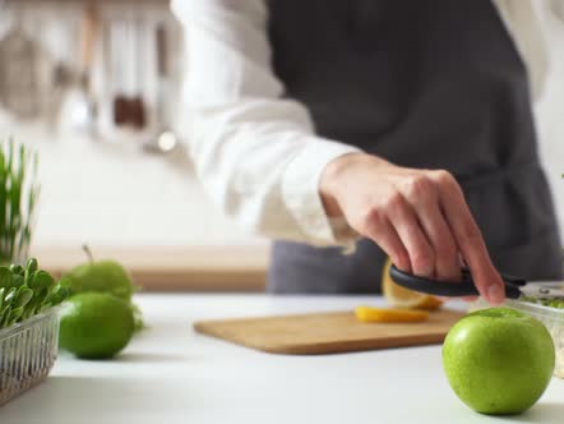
Question: Find the distance between the point at 310,203 and the camera. I need it in feet.
Answer: 4.2 ft

Question: What's the as-the-crow-flies distance from the point at 254,121 to the green apple at 498,360? I need it in feet.
Answer: 1.7 ft

Question: closest to cam between the green apple at 498,360 and the scissors?
Answer: the green apple

Question: Camera-to-point at 528,261 range? I need it in feet.
Answer: 5.3 ft

Question: Given the point at 512,31 and the sliced lemon at 389,314, return the one farther from the camera.
Answer: the point at 512,31

